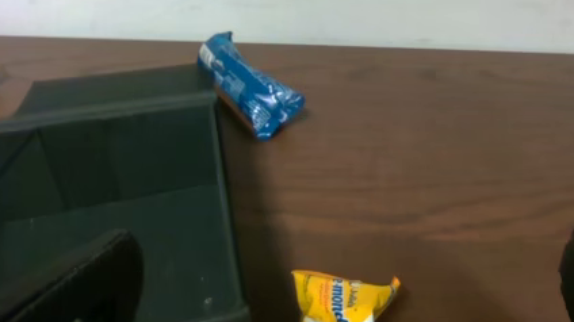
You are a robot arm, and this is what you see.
sideways move to the blue snack packet at (266, 103): 7.8cm left
